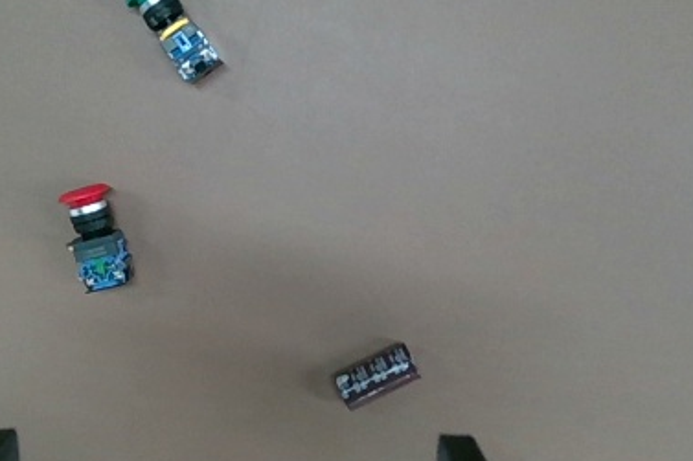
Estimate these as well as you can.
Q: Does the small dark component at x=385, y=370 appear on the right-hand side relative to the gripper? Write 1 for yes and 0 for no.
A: 1
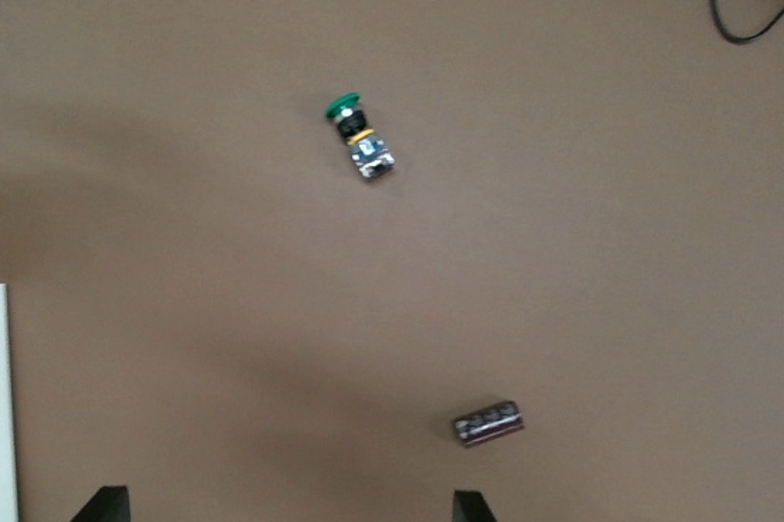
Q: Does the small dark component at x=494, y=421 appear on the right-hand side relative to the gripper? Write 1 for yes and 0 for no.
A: 1
